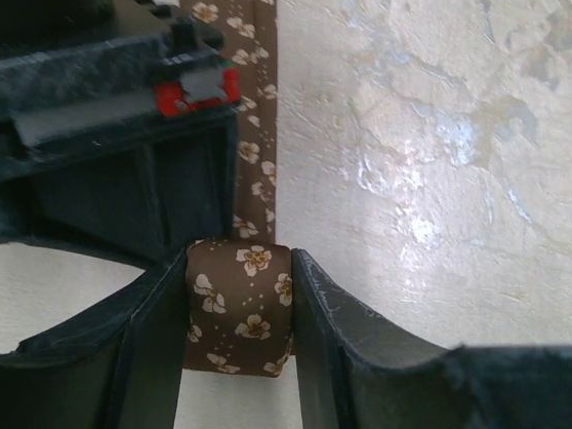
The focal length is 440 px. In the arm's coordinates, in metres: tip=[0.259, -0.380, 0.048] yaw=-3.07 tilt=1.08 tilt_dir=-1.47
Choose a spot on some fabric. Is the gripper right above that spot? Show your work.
Fabric: pixel (239, 279)
Spot straight below the gripper: (239, 257)
Error right in the picture ≈ 0.001 m
Error up in the picture ≈ -0.008 m
Picture right, in the arm's axes = (cos(yaw), sin(yaw)) = (cos(-3.07), sin(-3.07)) = (-0.997, -0.072)
Picture up, in the arm's axes = (-sin(yaw), cos(yaw)) = (0.072, -0.997)
Move = error right × picture right + error up × picture up = 0.001 × (-0.997, -0.072) + (-0.008) × (0.072, -0.997) = (-0.002, 0.008) m
Target = tip + move = (0.259, -0.380) + (-0.002, 0.008) = (0.257, -0.372) m
Length of the move = √((-0.002)² + 0.008²) = 0.008 m
Lined up (within 0.02 m)? 0.008 < 0.02, so yes
